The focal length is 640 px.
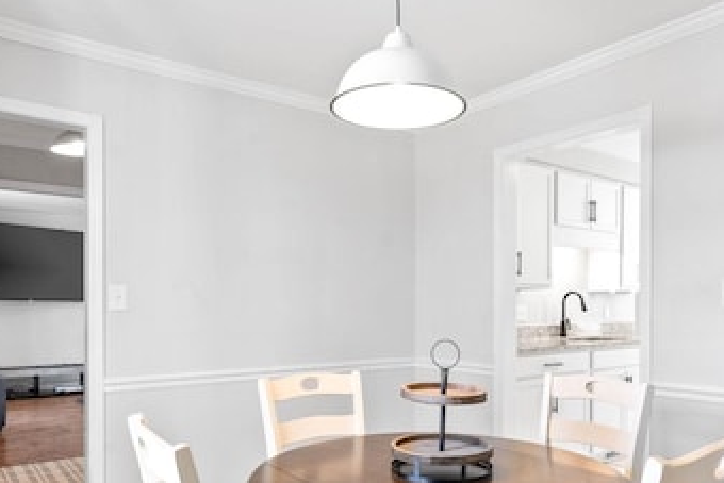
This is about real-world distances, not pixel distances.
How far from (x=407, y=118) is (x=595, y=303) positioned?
389cm

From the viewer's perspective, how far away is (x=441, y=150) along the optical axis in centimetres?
391

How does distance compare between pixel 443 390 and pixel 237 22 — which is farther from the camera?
pixel 237 22

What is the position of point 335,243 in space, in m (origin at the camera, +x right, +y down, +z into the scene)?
(-0.15, 0.02, 3.74)

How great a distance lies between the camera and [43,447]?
5228 mm

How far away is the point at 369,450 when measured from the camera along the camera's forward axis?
1.90m

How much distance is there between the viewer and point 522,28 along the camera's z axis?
2789mm

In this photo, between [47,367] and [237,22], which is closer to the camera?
[237,22]

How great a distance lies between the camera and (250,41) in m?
2.99

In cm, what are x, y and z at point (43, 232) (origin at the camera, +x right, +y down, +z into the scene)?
(-386, -7, 808)

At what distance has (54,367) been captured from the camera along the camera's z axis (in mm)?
8151

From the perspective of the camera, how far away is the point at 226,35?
2.93 metres

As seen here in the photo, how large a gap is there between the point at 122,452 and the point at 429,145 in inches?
95.3

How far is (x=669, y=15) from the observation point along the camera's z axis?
2.64 meters

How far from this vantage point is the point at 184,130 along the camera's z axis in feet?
10.8

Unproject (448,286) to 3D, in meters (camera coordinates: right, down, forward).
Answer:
(0.52, 0.28, 3.81)

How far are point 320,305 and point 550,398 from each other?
5.59ft

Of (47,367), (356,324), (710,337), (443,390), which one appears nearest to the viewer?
(443,390)

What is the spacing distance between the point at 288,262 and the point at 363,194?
2.11ft

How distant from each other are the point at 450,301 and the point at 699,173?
160 cm

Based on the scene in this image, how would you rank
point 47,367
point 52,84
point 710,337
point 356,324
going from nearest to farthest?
point 710,337
point 52,84
point 356,324
point 47,367

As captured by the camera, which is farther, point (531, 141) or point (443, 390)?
point (531, 141)

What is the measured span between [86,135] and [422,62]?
1.97 m
